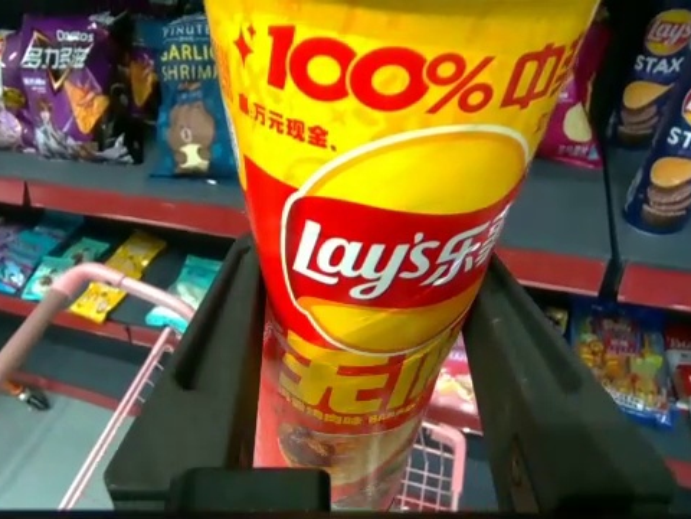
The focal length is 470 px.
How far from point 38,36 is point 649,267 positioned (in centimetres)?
89.6

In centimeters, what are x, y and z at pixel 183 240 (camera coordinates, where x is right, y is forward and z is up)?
(-39.1, 112.8, 4.8)

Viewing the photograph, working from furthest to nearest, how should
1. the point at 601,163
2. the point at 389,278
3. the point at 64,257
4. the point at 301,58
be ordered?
the point at 64,257 → the point at 601,163 → the point at 389,278 → the point at 301,58

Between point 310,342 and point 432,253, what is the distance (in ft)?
0.131

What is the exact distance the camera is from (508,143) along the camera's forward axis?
0.076 metres

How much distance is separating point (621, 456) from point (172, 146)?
0.672 meters

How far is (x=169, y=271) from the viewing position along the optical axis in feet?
3.527

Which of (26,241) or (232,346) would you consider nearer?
(232,346)

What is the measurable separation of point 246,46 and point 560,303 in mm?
960

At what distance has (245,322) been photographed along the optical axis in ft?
0.335

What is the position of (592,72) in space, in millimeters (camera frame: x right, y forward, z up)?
(322, 616, 242)

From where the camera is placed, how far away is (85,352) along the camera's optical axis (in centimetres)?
137.2

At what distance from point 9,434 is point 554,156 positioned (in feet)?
5.009

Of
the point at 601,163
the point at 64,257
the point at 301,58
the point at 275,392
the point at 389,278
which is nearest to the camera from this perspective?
the point at 301,58

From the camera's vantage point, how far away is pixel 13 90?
0.749 m

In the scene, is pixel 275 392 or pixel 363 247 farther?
pixel 275 392

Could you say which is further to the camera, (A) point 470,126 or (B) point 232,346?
(B) point 232,346

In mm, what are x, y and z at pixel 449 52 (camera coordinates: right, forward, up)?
(14, 64, 28)

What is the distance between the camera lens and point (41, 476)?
1.200m

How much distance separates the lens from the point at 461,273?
0.097 m

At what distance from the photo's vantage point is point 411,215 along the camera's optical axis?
0.080 m

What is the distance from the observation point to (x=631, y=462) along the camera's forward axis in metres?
0.077

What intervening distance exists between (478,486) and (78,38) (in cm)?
121.7
